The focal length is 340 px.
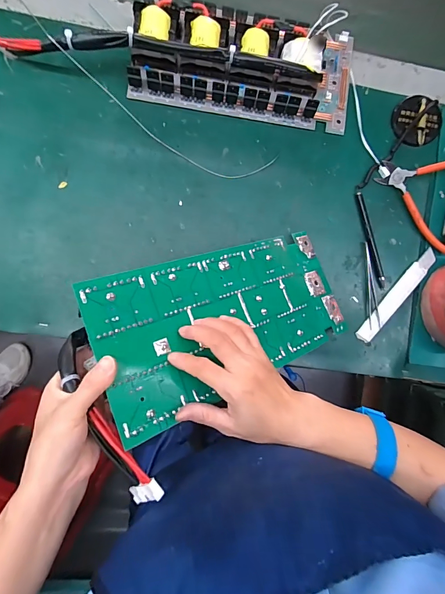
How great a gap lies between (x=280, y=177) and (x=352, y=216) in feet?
0.370

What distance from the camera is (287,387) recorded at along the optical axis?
0.311m

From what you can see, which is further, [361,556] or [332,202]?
[332,202]

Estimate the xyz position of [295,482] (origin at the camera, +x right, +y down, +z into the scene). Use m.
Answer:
(0.053, 0.130, 0.249)

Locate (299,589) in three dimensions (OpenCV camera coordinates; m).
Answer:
(0.041, 0.150, 0.188)

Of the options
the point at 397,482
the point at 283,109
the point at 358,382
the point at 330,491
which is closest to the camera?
the point at 330,491

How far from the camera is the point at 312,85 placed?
405mm

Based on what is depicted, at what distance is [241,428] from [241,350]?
0.063 meters

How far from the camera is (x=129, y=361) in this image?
0.298 metres

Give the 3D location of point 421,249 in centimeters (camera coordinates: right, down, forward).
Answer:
(27.5, -6.6, 44.5)

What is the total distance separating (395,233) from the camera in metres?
0.448

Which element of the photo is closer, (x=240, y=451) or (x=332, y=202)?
(x=240, y=451)

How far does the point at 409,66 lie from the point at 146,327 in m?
0.498

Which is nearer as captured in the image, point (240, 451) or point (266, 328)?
point (240, 451)

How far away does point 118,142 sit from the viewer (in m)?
0.428

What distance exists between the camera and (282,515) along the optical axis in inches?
8.80

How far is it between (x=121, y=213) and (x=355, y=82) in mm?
362

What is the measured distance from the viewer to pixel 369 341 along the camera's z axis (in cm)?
44.9

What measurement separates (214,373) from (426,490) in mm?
209

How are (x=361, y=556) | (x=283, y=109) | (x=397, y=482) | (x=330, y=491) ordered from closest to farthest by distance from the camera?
(x=361, y=556), (x=330, y=491), (x=397, y=482), (x=283, y=109)

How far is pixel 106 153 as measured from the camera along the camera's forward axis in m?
0.427

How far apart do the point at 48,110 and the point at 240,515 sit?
47.5 centimetres

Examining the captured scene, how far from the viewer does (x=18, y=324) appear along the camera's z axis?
428 mm
